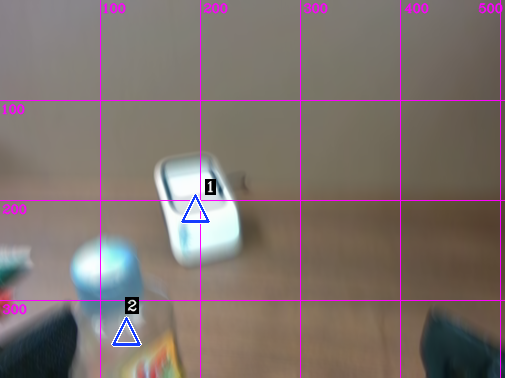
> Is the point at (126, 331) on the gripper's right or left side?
Left.
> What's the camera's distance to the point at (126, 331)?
17.8 centimetres.
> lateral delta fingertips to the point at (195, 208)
7.0 centimetres to the left.
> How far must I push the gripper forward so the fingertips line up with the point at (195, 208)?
33.1 centimetres.
